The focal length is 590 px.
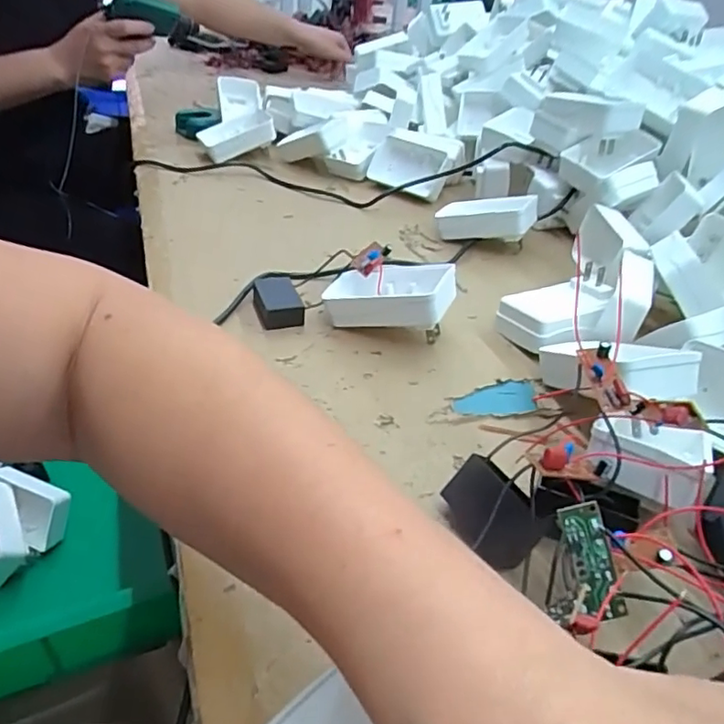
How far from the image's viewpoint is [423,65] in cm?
79.7

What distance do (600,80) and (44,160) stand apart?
2.598 ft

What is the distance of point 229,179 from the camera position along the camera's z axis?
672mm

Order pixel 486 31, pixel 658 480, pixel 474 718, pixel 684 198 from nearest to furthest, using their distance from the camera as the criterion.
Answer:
pixel 474 718 → pixel 658 480 → pixel 684 198 → pixel 486 31

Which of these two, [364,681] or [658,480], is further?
[658,480]

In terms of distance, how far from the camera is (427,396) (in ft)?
1.260

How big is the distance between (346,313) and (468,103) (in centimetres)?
45.1

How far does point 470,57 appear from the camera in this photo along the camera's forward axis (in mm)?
779

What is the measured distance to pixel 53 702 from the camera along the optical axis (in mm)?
530

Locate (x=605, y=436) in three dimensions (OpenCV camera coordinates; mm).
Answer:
(119, 37, 288)

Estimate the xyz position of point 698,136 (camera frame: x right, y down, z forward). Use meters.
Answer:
(0.302, -0.202, 0.527)

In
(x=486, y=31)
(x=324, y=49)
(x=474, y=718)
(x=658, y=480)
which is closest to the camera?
(x=474, y=718)

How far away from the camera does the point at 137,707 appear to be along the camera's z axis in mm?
617

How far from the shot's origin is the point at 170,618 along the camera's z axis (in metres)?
0.501

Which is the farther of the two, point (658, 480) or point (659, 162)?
point (659, 162)

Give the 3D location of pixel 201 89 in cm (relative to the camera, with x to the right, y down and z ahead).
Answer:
(-29.6, -50.3, 108.3)

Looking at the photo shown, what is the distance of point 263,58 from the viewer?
1228 mm

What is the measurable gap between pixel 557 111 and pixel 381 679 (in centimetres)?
60.6

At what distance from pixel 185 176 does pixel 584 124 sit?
1.441 feet

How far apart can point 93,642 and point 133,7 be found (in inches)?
30.62

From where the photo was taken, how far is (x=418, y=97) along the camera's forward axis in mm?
744

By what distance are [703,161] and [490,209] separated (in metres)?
0.197

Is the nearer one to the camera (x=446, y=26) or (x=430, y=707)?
(x=430, y=707)
